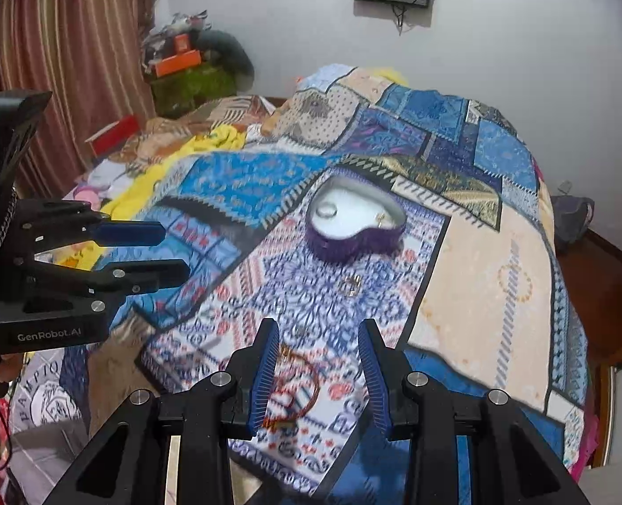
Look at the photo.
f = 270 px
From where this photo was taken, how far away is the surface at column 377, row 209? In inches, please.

11.2 inches.

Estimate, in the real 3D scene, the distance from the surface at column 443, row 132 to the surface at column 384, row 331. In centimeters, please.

66.6 centimeters.

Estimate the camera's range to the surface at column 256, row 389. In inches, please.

2.9 inches.

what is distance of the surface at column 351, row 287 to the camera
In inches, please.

9.4 inches.

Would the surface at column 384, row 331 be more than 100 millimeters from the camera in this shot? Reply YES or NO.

YES.

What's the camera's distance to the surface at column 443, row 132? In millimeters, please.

642 millimeters.

